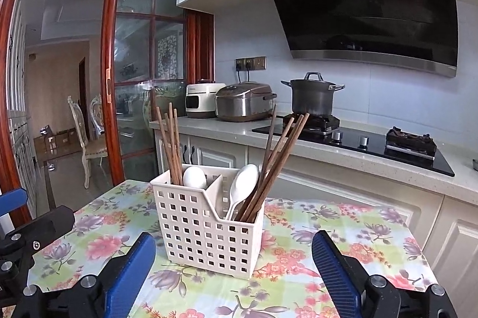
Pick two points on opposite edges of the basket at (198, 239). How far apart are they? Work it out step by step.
True size ≈ 16.1 cm
Edge pixels: (200, 268), (209, 166)
Size in the image = √((209 - 200)² + (268 - 166)²) = 102 px
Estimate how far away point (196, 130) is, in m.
1.077
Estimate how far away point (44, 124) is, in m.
3.927
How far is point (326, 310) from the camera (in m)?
0.256
